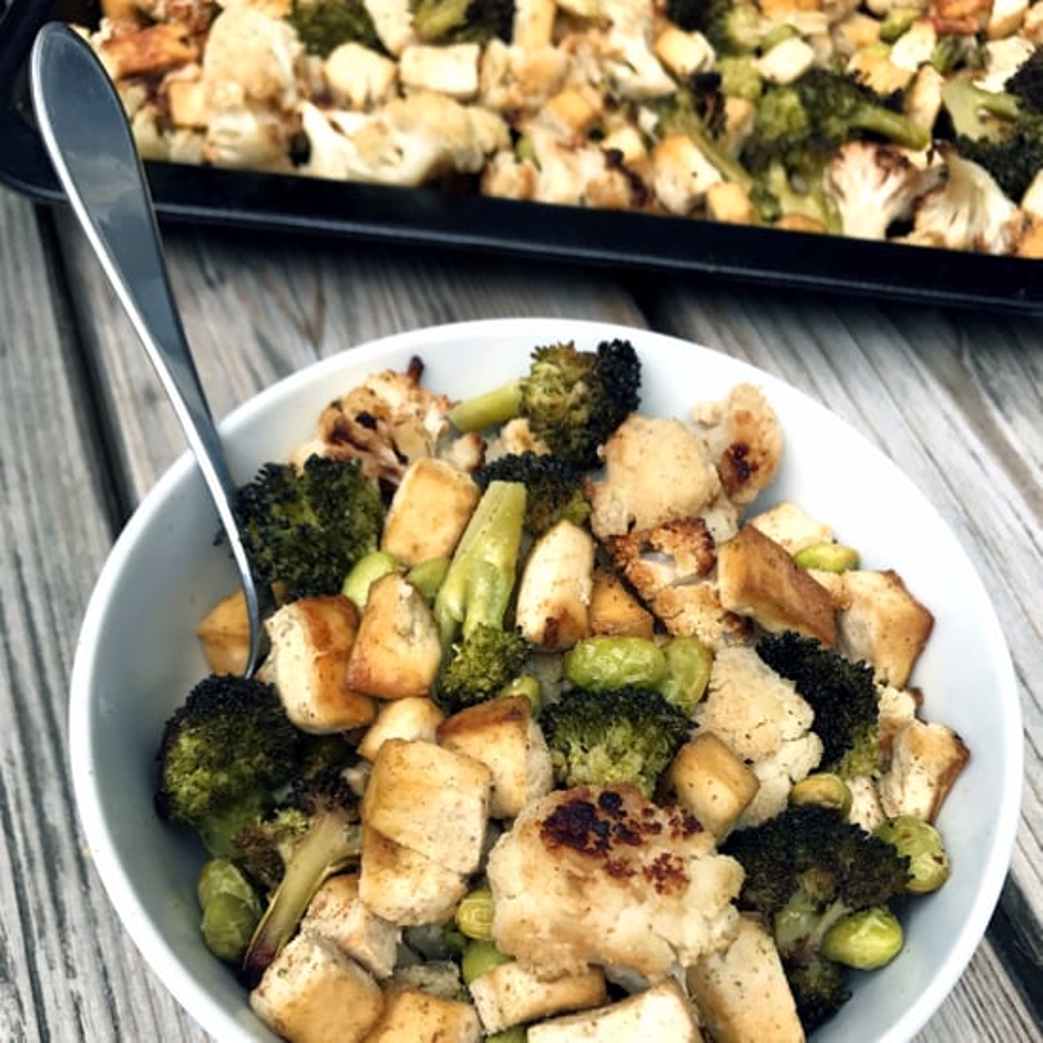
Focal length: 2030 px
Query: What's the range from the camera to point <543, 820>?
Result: 33.0cm.
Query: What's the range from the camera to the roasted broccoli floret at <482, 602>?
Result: 37.1cm.
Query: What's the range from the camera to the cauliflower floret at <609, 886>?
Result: 32.2cm.
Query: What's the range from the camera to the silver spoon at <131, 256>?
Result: 38.9cm.
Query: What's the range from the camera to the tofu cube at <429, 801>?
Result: 33.7cm.
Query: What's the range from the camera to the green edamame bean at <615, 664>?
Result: 36.0cm.
